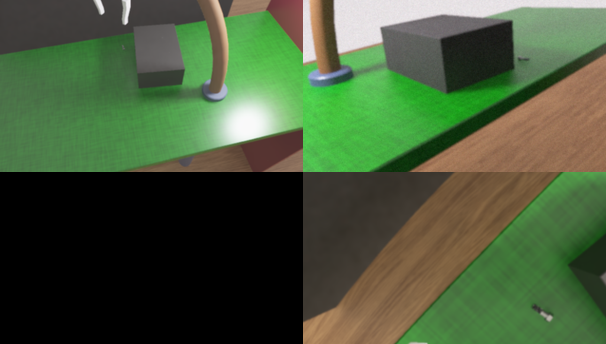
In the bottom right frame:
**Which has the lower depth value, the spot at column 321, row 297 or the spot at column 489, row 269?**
the spot at column 489, row 269

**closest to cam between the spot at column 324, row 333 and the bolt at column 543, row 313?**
the bolt at column 543, row 313

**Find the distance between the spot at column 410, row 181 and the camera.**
0.896 meters

